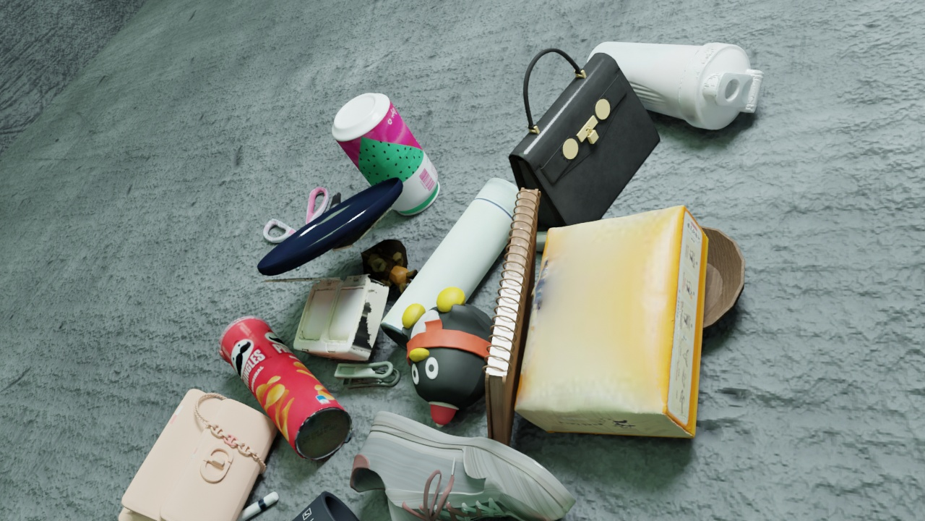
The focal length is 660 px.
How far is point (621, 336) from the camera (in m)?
0.56
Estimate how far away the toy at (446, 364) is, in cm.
67.7
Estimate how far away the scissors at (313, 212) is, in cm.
104.9
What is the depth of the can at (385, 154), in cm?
91.1
